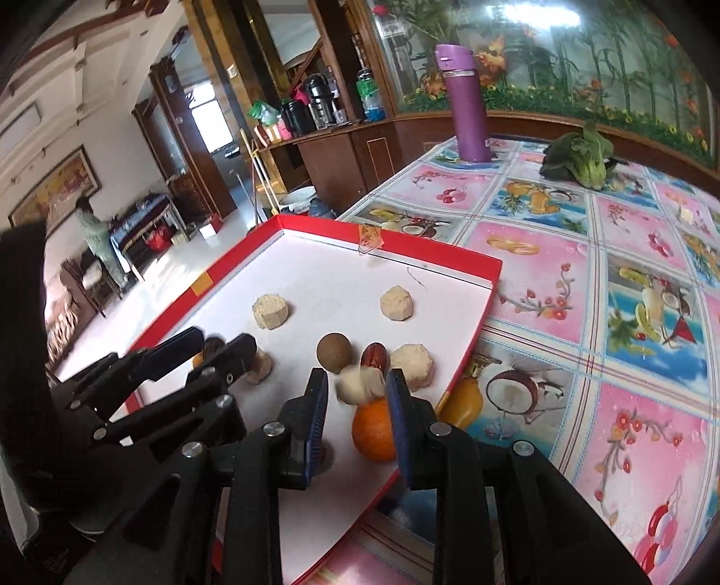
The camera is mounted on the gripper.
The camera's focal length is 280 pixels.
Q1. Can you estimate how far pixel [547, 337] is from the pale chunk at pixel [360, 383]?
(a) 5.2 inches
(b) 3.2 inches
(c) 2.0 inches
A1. a

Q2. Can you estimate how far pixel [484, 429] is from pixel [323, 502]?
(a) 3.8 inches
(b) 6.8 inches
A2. a

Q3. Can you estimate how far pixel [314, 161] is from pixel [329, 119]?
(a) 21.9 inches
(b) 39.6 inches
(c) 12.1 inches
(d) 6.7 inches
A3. c

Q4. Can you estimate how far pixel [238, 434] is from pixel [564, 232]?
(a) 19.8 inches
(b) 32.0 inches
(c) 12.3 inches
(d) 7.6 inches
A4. c

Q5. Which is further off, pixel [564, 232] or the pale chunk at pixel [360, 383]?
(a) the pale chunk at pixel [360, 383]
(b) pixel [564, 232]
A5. b

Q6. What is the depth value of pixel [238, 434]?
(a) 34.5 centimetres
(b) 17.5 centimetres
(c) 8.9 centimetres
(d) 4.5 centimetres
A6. c

